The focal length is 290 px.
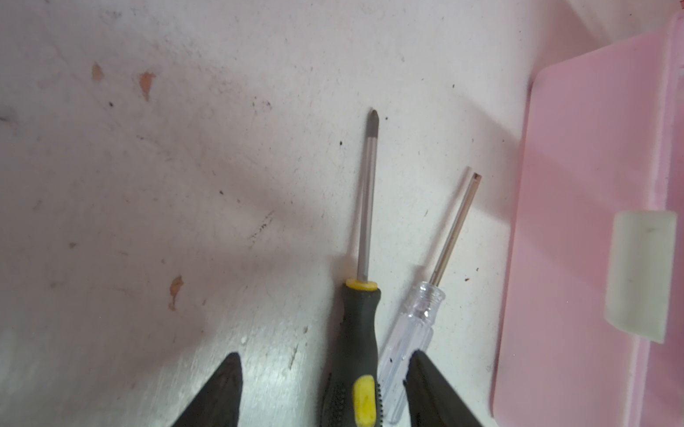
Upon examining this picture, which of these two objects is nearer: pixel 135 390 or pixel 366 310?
pixel 135 390

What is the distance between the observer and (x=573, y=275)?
188 millimetres

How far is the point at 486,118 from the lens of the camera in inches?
7.73

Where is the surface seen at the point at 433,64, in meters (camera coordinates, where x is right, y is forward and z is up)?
(0.050, 0.163, 0.077)

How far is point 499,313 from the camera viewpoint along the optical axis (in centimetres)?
22.4

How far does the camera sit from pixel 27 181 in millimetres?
74

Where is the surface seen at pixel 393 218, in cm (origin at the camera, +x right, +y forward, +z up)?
(2.6, 15.5, -0.2)

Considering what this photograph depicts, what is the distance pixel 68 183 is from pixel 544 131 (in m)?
0.26

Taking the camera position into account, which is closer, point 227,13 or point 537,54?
point 227,13

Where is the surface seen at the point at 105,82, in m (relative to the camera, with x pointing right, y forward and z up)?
(-0.071, 0.082, 0.037)

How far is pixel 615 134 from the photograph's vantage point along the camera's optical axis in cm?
17.8

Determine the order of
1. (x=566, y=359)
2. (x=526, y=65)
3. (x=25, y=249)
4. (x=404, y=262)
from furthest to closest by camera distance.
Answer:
1. (x=526, y=65)
2. (x=566, y=359)
3. (x=404, y=262)
4. (x=25, y=249)

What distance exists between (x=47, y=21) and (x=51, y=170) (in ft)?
0.12

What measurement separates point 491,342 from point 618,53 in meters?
0.19

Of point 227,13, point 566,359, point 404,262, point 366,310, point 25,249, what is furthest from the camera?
point 566,359

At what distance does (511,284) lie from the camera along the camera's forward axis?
22.0cm

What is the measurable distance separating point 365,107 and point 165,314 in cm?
11.4

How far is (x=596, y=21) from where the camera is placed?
0.952ft

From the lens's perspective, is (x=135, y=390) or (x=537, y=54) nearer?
(x=135, y=390)

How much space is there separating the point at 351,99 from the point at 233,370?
11.0 centimetres

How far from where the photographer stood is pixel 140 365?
0.306 feet

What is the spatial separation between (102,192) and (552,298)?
0.791ft

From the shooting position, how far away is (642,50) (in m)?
0.17
